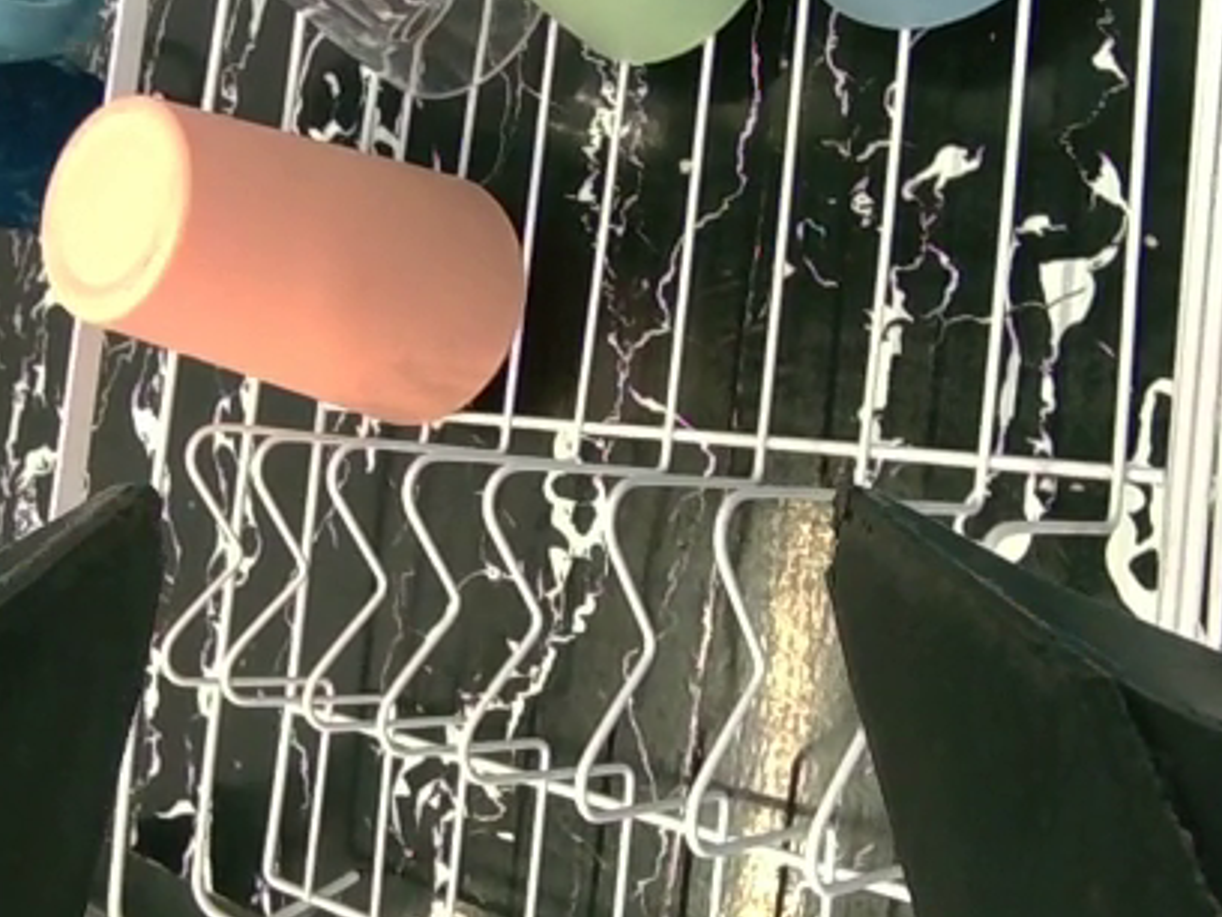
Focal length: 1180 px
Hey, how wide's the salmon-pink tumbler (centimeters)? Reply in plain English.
I'd put it at 6.7 cm.
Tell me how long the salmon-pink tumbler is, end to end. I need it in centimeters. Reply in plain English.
About 14.5 cm.
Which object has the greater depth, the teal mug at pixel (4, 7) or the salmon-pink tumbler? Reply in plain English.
The teal mug, I'd say.
